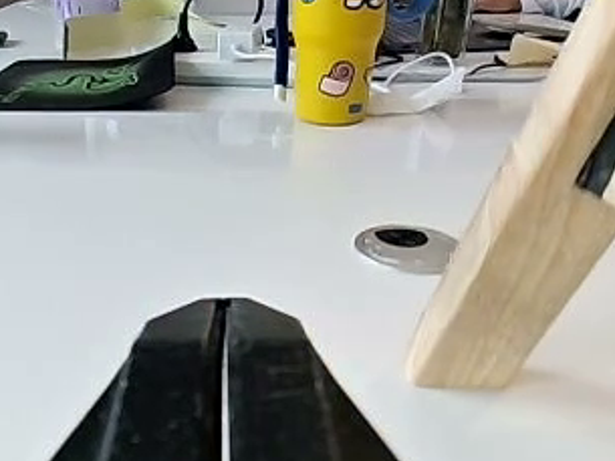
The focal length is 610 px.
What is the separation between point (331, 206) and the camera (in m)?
0.401

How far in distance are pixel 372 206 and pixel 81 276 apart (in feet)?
0.632

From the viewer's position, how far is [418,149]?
20.57 inches

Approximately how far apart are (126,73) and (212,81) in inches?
4.37

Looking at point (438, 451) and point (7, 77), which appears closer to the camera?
point (438, 451)

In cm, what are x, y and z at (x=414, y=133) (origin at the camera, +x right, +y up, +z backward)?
(9.2, 8.4, -56.7)

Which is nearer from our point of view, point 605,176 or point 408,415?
point 605,176

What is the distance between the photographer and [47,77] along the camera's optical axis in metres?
0.728

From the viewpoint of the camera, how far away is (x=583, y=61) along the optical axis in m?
0.168

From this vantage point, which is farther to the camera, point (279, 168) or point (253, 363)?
point (279, 168)

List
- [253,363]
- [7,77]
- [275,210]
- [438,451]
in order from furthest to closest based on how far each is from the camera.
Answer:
[7,77] > [275,210] > [438,451] > [253,363]

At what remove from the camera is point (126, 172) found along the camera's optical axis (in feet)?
1.447

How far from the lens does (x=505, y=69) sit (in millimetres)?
834

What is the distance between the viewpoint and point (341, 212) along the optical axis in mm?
391

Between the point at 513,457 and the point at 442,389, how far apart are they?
36mm

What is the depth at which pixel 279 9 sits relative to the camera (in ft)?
1.964

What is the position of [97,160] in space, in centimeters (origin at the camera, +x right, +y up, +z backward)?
(-16.6, 5.6, -46.8)

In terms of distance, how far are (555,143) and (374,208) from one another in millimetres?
229

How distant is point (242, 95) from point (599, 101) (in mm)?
548

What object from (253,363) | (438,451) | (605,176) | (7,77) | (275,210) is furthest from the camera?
(7,77)

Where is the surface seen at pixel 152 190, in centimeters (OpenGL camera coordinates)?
(-10.7, 2.8, -41.3)

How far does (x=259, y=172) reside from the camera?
454 millimetres

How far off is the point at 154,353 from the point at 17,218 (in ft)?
1.070
